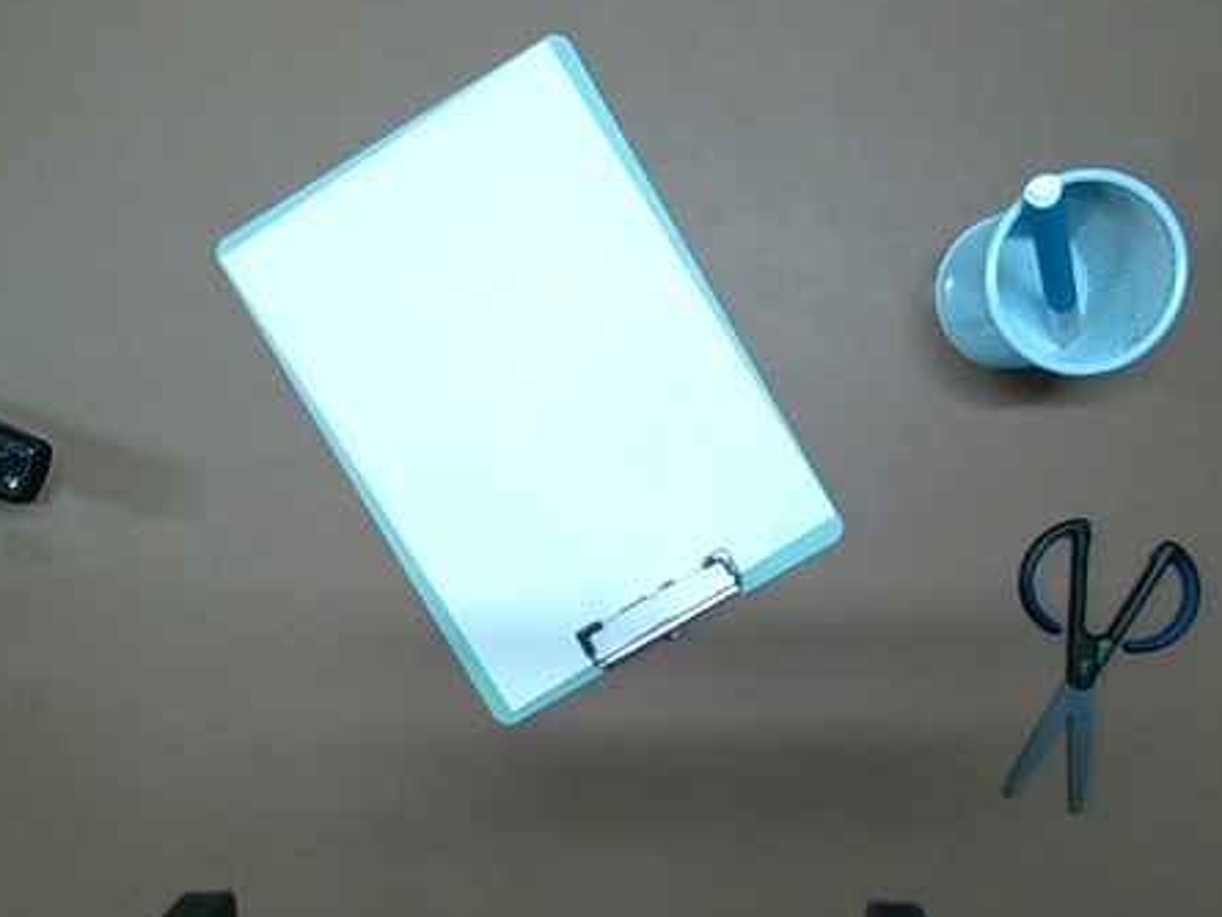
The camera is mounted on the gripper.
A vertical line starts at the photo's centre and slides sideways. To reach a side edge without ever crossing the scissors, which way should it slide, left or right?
left
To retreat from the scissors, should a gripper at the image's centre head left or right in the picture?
left
